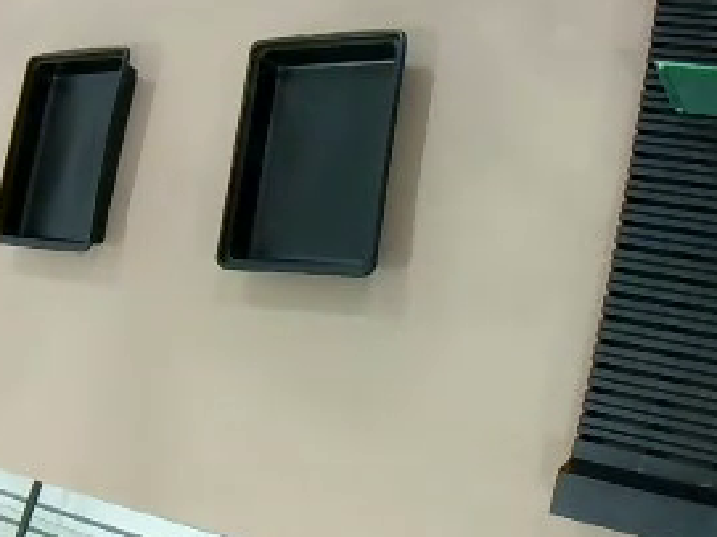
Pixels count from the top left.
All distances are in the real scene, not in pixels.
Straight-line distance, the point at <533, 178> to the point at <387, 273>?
12.9 centimetres.

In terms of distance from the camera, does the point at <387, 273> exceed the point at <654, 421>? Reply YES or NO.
YES.

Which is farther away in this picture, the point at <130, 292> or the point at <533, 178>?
The point at <130, 292>.

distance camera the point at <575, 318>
62.8 centimetres.

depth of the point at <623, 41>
64.6 centimetres.

